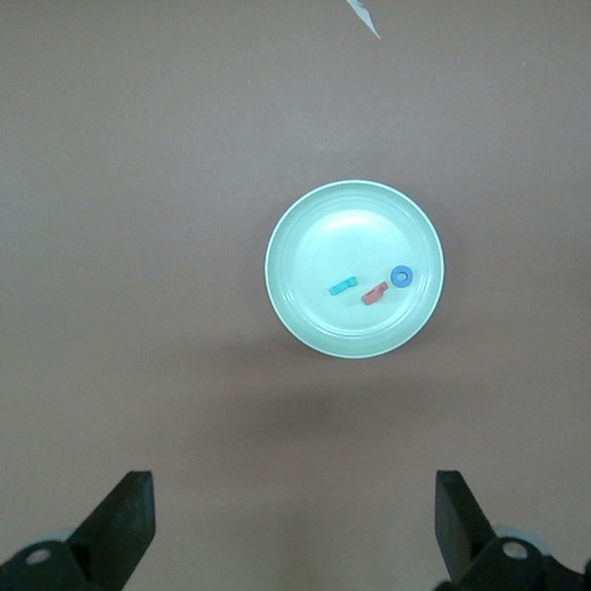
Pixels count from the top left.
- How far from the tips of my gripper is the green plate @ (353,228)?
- 406mm
